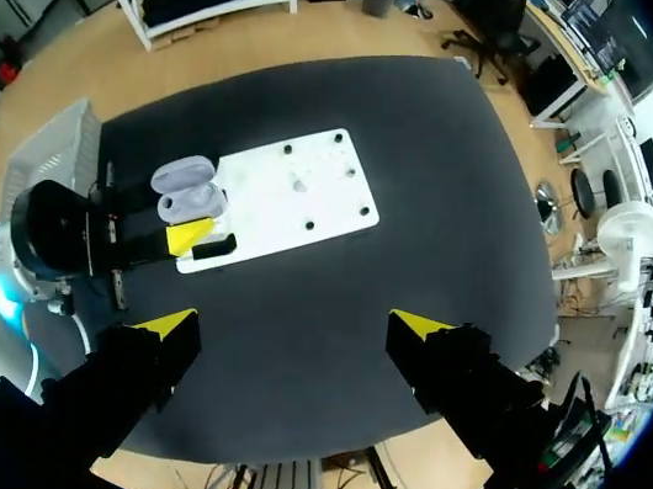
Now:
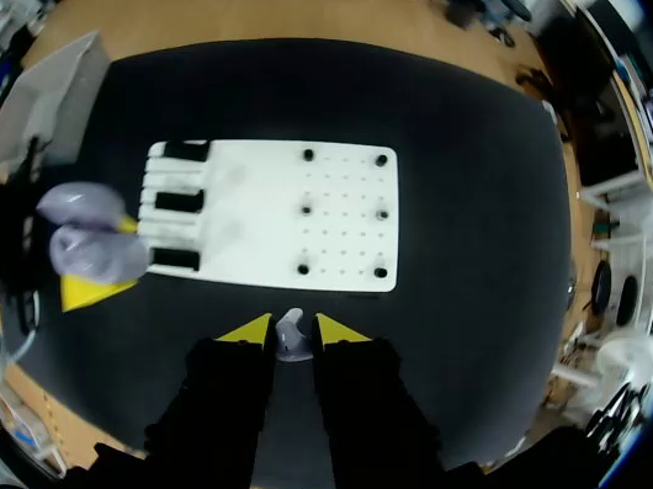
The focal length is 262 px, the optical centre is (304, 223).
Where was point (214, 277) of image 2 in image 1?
[245, 257]
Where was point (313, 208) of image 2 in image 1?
[302, 183]
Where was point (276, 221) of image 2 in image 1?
[279, 199]
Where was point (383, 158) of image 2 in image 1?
[339, 136]
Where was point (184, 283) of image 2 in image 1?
[223, 270]
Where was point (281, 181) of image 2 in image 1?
[274, 172]
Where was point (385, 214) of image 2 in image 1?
[353, 172]
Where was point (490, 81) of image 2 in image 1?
[406, 58]
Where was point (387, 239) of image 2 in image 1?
[361, 188]
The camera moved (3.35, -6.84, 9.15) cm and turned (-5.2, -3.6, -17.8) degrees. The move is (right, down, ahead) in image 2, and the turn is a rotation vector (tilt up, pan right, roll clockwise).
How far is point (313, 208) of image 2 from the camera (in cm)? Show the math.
Same point in image 1: (302, 183)
Lens distortion: small
With the camera's turn undone = (302, 183) rotated by (5.2, 3.6, 17.8) degrees = (335, 162)
Disparity in y = 162 − 208 = -46 px
Pixels from centre = 162 − 223 = -61 px
Depth = (focal length × move down − pixels from centre × move ahead) ÷ disparity = (262 × (-6.84) − (-61) × 9.15) ÷ (-46) = (-1792.08 − (-558.15)) ÷ (-46) = -1233.93 ÷ (-46) = 26.8 cm
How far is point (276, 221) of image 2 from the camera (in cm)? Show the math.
Same point in image 1: (279, 199)
Lens distortion: small
With the camera's turn undone = (279, 199) rotated by (5.2, 3.6, 17.8) degrees = (307, 171)
Disparity in y = 171 − 221 = -50 px
Pixels from centre = 171 − 223 = -52 px
Depth = (focal length × move down − pixels from centre × move ahead) ÷ disparity = (262 × (-6.84) − (-52) × 9.15) ÷ (-50) = (-1792.08 − (-475.8)) ÷ (-50) = -1316.28 ÷ (-50) = 26.3 cm
